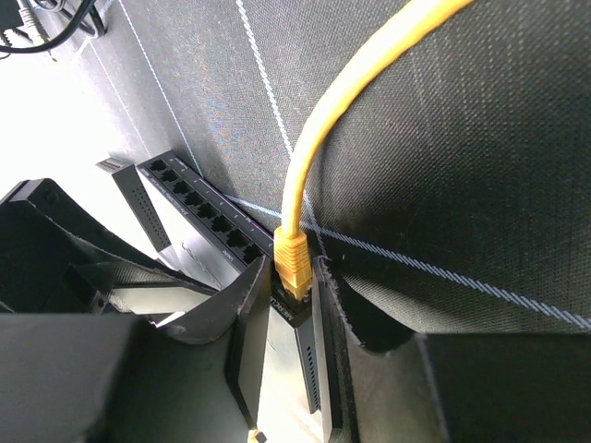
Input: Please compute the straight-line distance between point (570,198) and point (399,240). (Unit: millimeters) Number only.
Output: 46
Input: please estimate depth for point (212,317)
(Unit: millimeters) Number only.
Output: 82
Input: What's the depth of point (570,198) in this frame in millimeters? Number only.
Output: 61
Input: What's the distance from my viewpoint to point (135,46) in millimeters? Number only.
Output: 190
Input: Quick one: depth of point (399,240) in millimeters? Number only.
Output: 103
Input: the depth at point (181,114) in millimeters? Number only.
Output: 189
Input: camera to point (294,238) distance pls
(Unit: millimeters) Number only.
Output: 131
